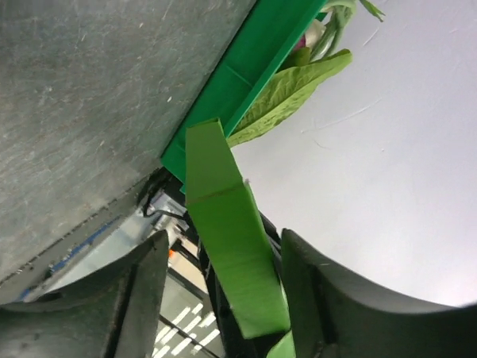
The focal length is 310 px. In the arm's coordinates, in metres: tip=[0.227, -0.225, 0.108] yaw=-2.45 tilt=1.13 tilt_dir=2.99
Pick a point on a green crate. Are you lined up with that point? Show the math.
Green crate: at (275, 25)
Spot straight below the gripper: (44, 108)
Offset right in the picture ~ 0.190 m
Offset up in the picture ~ -0.196 m (measured in the arm's xy plane; from this camera angle, the point appears above the landing spot)
Picture right, in the arm's axes = (cos(yaw), sin(yaw)) = (cos(-2.45), sin(-2.45)) = (-0.770, -0.638)
Picture up, in the arm's axes = (-sin(yaw), cos(yaw)) = (0.638, -0.770)
Move = offset right * picture right + offset up * picture up = 0.190 * (-0.770, -0.638) + (-0.196) * (0.638, -0.770) = (-0.271, 0.030) m
New position = tip + move = (0.227, -0.225) + (-0.271, 0.030) = (-0.044, -0.195) m
Length of the move = sqrt((-0.271)**2 + 0.030**2) = 0.273 m
Lined up (within 0.02 m)? 0.273 >= 0.02, so no
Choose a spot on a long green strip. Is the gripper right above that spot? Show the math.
Long green strip: at (220, 202)
Spot straight below the gripper: (44, 108)
Offset right in the picture ~ 0.013 m
Offset up in the picture ~ 0.025 m (measured in the arm's xy plane; from this camera angle, the point appears below the landing spot)
Picture right, in the arm's axes = (cos(yaw), sin(yaw)) = (cos(-2.45), sin(-2.45)) = (-0.770, -0.638)
Picture up, in the arm's axes = (-sin(yaw), cos(yaw)) = (0.638, -0.770)
Move = offset right * picture right + offset up * picture up = 0.013 * (-0.770, -0.638) + 0.025 * (0.638, -0.770) = (0.006, -0.028) m
New position = tip + move = (0.227, -0.225) + (0.006, -0.028) = (0.233, -0.253) m
Length of the move = sqrt(0.006**2 + (-0.028)**2) = 0.029 m
Lined up (within 0.02 m)? 0.029 >= 0.02, so no
